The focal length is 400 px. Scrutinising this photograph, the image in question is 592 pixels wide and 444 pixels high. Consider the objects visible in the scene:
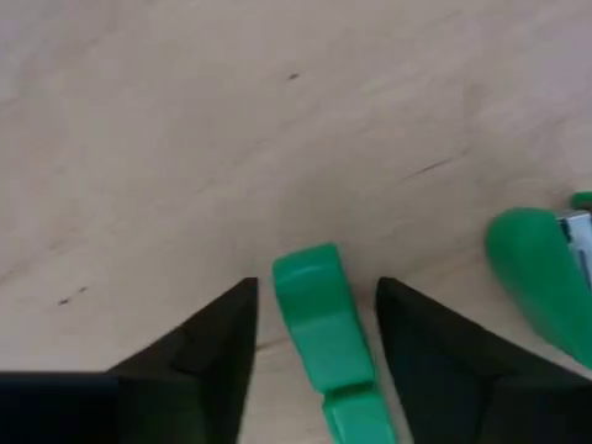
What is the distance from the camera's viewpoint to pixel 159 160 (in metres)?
0.11

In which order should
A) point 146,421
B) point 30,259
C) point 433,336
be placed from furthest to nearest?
1. point 30,259
2. point 433,336
3. point 146,421

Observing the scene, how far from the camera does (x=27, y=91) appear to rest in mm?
114

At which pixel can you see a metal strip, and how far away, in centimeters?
[590,253], 9.8 centimeters

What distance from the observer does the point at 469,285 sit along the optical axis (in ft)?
0.36

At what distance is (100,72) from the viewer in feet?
0.36

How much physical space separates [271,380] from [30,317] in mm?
81

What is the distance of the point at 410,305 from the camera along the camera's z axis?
0.287 feet

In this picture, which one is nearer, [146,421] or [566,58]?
[146,421]

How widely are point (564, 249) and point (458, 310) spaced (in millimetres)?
29

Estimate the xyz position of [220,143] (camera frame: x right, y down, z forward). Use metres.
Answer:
(-0.021, -0.022, 0.110)

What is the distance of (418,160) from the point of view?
10.6cm

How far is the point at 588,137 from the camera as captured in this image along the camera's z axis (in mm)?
101

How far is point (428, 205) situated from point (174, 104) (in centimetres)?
7.5

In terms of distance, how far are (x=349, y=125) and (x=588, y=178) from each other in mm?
61

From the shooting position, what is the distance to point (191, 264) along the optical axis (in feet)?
0.38

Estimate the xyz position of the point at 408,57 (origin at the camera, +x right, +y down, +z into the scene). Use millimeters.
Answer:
(28, -42, 102)

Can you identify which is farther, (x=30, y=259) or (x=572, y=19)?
(x=30, y=259)
